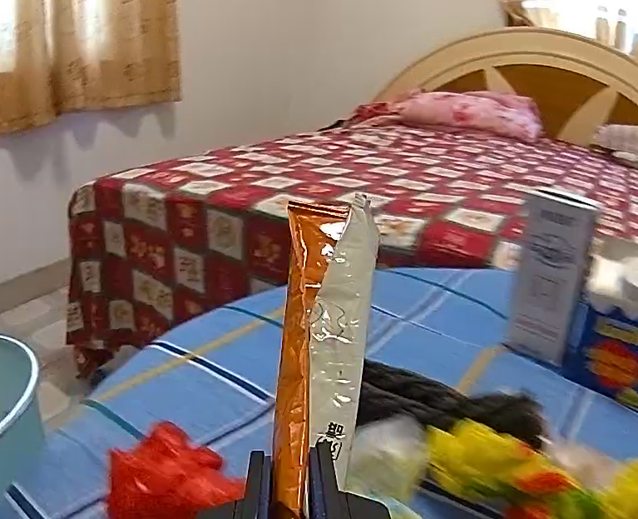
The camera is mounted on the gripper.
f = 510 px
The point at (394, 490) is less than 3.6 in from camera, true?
No
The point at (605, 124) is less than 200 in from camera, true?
Yes
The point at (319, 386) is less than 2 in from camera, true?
No
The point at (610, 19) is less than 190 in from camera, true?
Yes
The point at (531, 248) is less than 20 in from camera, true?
Yes
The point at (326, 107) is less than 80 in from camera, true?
No
